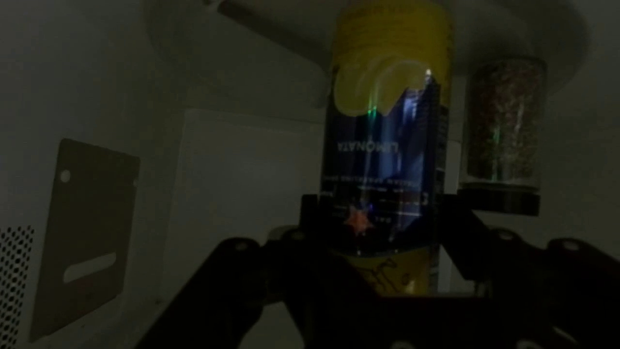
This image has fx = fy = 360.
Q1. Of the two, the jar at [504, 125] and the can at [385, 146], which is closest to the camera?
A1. the can

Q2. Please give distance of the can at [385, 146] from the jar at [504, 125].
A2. roughly 3.8 inches

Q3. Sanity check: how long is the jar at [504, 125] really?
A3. roughly 3.4 inches

